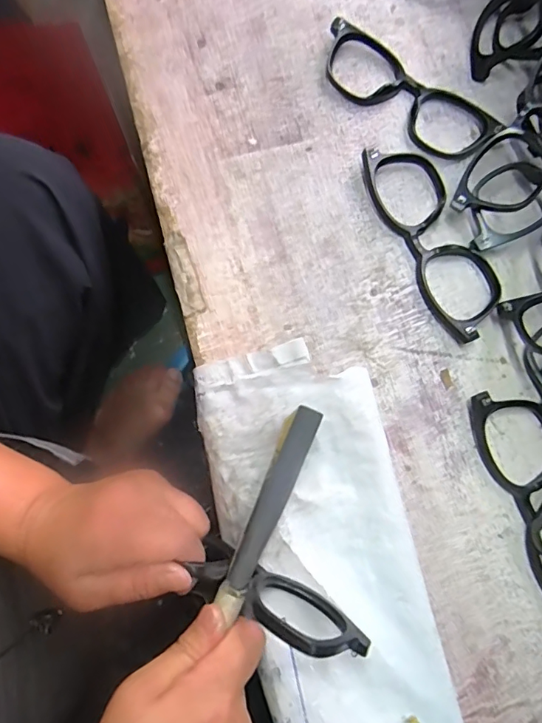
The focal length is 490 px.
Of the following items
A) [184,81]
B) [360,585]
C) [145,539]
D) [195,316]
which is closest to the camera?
[145,539]

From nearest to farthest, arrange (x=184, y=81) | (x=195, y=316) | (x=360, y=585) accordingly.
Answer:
(x=360, y=585), (x=195, y=316), (x=184, y=81)

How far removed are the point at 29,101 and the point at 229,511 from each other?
2.223 feet

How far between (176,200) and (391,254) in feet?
0.48

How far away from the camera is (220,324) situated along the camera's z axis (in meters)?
0.31

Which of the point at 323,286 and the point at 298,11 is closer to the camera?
the point at 323,286

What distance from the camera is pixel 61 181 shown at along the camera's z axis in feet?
1.11

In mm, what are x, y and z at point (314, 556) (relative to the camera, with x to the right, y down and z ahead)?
(25, 111, 278)

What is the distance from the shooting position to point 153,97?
13.36 inches

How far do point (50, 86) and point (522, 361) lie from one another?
0.70 meters

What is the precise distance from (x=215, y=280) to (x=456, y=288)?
157mm

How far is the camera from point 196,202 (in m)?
0.32

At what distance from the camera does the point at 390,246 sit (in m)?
0.32

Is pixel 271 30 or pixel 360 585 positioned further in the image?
pixel 271 30

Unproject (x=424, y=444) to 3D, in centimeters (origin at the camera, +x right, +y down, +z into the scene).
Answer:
(9.3, 5.0, 29.7)

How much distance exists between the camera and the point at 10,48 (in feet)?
1.99

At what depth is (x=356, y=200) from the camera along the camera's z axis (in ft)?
1.08

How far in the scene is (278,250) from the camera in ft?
1.05

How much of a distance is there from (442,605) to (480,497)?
0.214 ft

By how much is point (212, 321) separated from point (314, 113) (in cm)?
16.5

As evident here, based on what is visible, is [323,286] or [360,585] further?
[323,286]

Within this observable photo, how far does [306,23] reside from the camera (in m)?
0.36

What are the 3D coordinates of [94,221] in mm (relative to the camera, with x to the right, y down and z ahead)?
(-136, -107, 375)
